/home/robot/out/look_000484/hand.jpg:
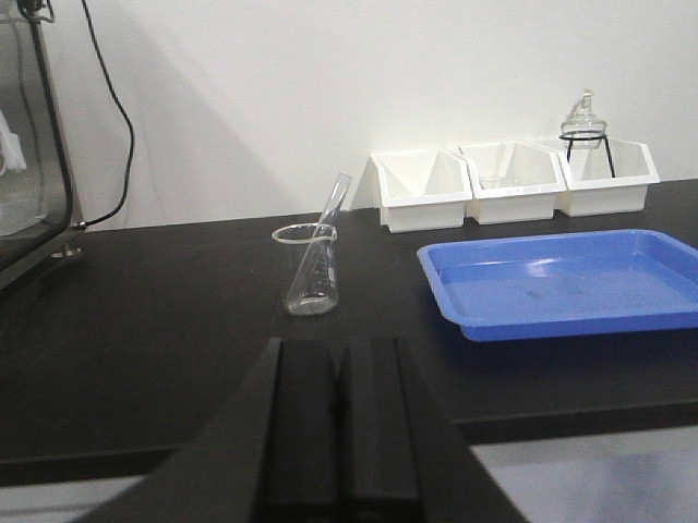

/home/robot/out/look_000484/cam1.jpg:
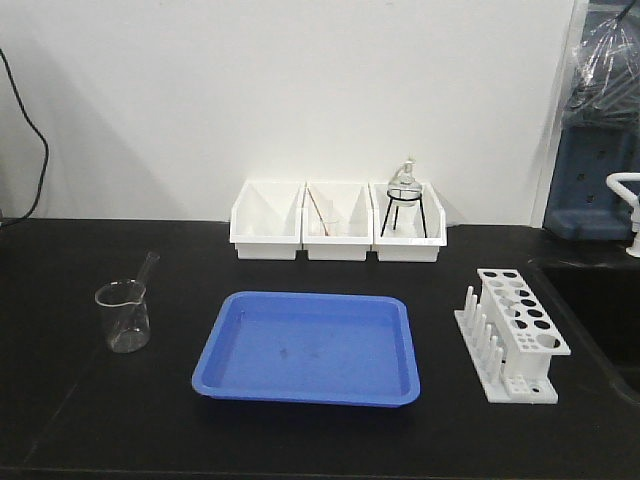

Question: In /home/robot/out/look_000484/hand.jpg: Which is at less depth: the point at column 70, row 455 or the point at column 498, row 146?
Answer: the point at column 70, row 455

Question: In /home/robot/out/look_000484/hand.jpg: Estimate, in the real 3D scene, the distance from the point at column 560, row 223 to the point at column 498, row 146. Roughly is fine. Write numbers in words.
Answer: ten inches

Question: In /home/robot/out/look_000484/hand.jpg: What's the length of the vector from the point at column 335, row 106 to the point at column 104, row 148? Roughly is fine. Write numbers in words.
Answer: nineteen inches

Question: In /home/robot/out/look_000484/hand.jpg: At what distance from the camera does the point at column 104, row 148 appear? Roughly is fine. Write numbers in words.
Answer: forty-three inches

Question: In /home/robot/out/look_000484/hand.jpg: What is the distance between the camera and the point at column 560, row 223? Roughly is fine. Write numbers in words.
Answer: thirty-six inches

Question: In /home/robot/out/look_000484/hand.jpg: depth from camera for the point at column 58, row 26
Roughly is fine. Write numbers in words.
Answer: forty-one inches

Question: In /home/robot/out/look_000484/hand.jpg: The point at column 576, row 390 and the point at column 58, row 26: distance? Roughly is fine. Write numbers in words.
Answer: forty-two inches

